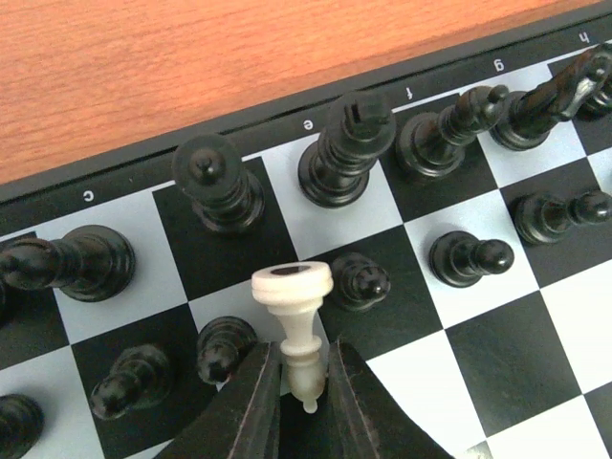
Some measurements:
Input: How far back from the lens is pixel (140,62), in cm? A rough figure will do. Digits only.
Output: 12
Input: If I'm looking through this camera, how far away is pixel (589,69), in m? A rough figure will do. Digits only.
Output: 0.09
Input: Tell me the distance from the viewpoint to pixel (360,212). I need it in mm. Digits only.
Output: 106
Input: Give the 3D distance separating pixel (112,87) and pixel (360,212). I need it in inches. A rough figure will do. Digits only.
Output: 4
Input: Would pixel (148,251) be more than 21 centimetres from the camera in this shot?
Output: No
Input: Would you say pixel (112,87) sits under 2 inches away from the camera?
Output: No
